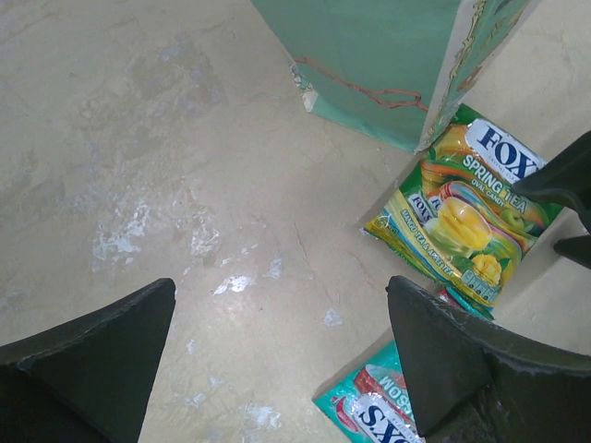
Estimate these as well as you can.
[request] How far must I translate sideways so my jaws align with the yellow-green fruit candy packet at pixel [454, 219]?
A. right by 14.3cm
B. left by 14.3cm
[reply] A
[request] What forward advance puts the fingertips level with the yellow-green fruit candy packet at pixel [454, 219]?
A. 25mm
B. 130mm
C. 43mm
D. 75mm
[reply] B
